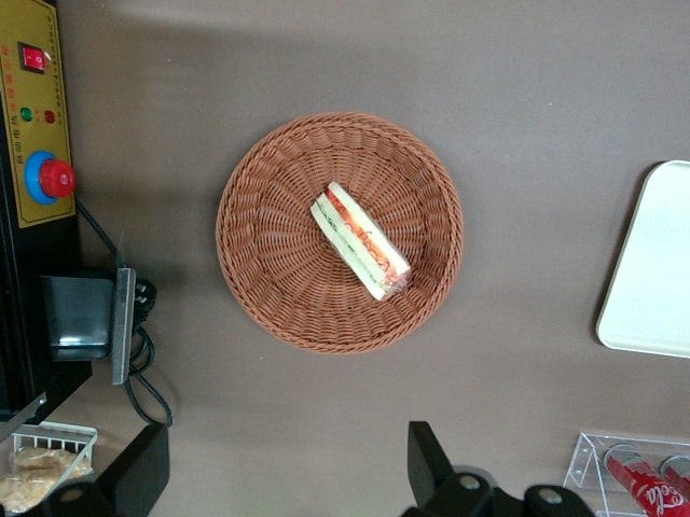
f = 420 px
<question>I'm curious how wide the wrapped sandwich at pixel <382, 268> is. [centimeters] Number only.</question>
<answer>5.3</answer>
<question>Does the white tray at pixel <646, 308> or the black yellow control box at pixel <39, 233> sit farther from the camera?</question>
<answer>white tray</answer>
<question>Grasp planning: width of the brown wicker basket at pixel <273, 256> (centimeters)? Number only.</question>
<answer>29.1</answer>
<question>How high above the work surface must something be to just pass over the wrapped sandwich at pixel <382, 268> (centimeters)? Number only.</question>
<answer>13.0</answer>
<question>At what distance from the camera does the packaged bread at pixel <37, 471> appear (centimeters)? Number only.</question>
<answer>57.0</answer>
